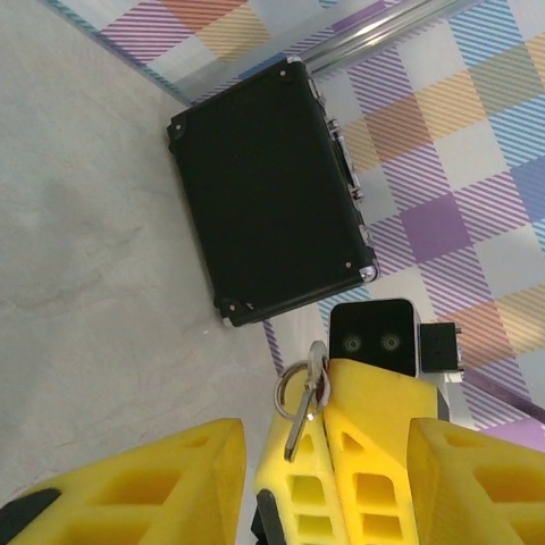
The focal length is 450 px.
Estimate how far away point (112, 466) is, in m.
0.070
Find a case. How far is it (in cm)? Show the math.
Location: (273, 187)
Endpoints: (232, 87), (307, 303)
Span in the image = sqrt((307 - 232)^2 + (303 - 87)^2) = 229 px
Real span: about 29.3 cm
Depth = focal length * real span / span in the image = 450 * 29.3 / 229 = 57.6 cm
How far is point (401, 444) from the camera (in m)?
0.108
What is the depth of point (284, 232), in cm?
54.3
